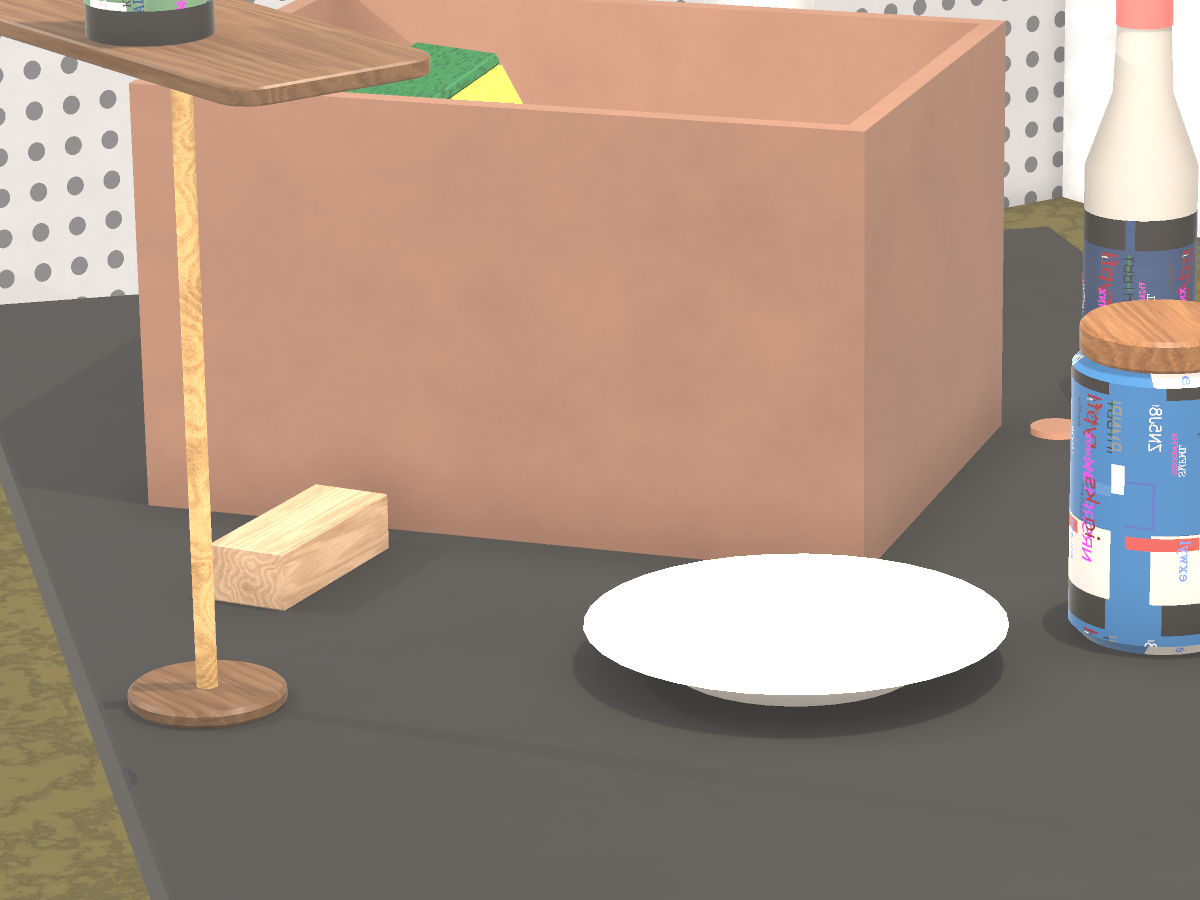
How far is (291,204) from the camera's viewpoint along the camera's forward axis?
7.449 feet

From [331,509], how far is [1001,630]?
35.4cm

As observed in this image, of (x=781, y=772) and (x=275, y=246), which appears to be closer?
(x=781, y=772)

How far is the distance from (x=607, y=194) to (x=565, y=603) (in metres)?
0.198

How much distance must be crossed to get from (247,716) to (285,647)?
0.334 ft

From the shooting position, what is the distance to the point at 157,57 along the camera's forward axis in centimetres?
191.6

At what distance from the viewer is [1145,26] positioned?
2.393 meters

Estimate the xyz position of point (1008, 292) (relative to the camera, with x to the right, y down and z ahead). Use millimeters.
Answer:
(241, -93, 2712)

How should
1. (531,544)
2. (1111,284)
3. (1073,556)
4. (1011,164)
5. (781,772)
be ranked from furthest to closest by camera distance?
(1011,164)
(1111,284)
(531,544)
(1073,556)
(781,772)

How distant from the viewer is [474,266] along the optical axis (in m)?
2.246

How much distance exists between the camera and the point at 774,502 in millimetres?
2229

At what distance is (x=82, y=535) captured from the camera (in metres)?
2.301

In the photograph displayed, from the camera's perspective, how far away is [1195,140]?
6475 millimetres

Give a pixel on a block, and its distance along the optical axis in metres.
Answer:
(299, 547), 2.191 metres

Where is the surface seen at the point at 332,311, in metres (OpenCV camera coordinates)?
(-0.133, -0.069, 2.280)

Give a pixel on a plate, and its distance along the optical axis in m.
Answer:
(796,627), 2.141 m

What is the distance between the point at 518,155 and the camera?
2222 millimetres

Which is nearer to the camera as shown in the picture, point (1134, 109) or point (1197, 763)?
point (1197, 763)

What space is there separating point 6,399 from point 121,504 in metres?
0.209
